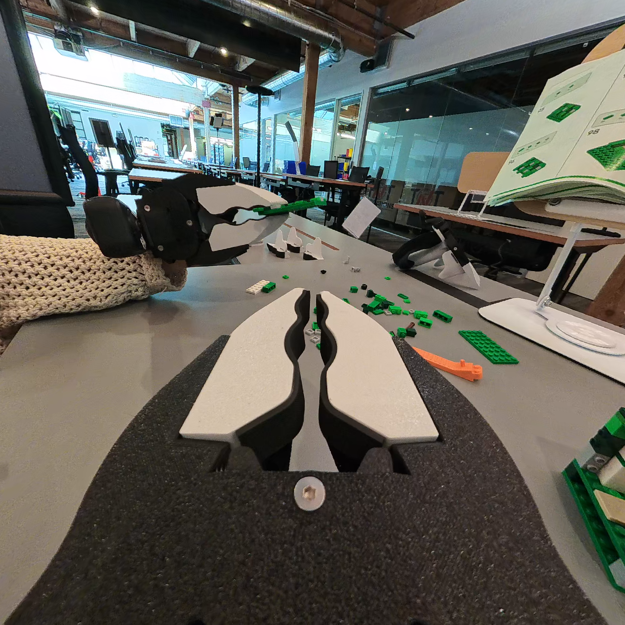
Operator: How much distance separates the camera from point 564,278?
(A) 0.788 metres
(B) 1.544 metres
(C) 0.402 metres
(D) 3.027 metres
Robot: B
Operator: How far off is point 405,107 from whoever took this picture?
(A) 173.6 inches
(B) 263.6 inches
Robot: A
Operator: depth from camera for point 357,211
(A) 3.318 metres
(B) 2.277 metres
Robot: A
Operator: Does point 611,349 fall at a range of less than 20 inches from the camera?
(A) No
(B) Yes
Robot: B
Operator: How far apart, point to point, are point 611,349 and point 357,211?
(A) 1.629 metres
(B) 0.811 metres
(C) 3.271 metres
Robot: C
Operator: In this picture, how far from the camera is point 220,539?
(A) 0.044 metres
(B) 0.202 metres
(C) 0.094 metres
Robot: A
